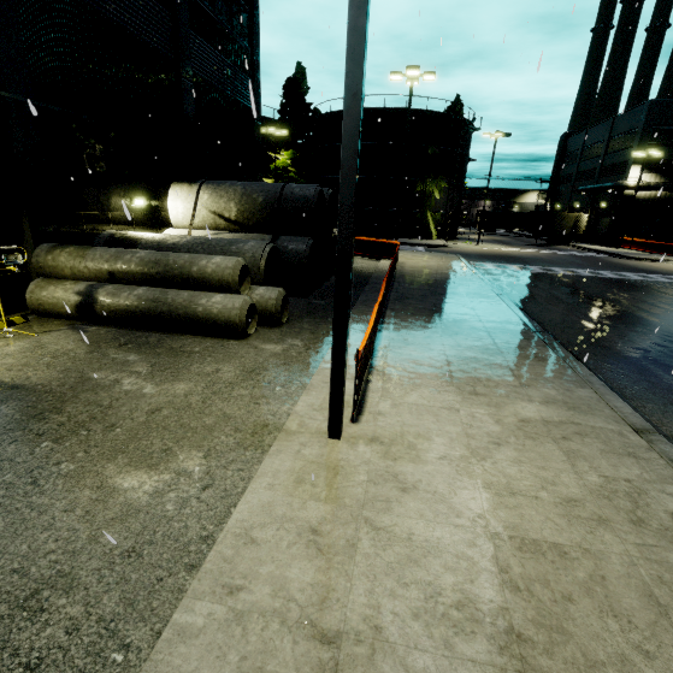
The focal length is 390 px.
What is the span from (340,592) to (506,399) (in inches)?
180

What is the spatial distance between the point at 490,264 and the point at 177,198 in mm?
20219

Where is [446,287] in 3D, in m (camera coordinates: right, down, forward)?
(4.51, -2.00, 16.00)

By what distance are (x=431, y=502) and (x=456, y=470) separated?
2.36ft

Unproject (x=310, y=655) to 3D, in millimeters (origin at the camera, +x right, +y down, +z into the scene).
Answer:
(-182, 2194, 2558)

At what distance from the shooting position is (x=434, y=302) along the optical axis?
1313cm

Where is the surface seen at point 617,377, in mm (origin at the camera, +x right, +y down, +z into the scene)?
(6047, 896, 8323)

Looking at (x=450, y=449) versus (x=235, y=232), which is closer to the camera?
(x=450, y=449)

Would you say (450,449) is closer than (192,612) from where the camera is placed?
No

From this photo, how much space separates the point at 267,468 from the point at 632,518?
3.93 meters

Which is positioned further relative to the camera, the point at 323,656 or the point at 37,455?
the point at 37,455

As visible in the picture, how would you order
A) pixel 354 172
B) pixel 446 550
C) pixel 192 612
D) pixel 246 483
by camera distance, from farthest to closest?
pixel 246 483, pixel 354 172, pixel 446 550, pixel 192 612

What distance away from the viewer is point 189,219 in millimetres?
14513

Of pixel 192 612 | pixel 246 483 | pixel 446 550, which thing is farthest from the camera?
pixel 246 483

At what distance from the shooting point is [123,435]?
5154 mm

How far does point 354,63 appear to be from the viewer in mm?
3760

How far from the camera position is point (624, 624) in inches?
114

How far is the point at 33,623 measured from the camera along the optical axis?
9.17ft

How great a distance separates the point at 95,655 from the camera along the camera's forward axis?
8.57 ft

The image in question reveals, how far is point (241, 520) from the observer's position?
3659 millimetres

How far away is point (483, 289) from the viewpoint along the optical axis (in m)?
15.9

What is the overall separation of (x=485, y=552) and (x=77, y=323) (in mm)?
10229

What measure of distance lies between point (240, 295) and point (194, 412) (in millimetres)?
3920
